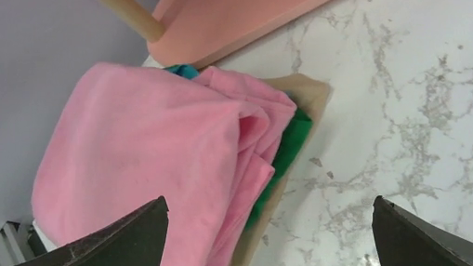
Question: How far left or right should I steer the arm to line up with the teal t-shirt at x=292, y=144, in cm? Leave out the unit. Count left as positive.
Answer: -2.2

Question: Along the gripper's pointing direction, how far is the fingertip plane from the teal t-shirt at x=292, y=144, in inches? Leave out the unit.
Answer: 6.4

